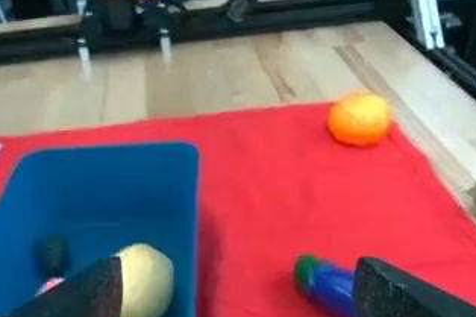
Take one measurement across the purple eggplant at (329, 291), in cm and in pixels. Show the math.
Physical size ≈ 2.6 cm
Endpoints: (320, 307), (343, 269)
Size in pixels = √((343 - 320)² + (307 - 269)²) = 44 px
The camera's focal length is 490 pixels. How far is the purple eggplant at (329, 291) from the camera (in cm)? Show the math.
Depth = focal length × physical size / size in pixels = 490 × 2.6 / 44 = 29.0 cm
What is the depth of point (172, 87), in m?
0.56
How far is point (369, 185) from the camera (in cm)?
38.9
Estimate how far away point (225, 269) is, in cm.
33.0
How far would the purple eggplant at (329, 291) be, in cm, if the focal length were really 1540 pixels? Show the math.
Depth = focal length × physical size / size in pixels = 1540 × 2.6 / 44 = 91.0 cm
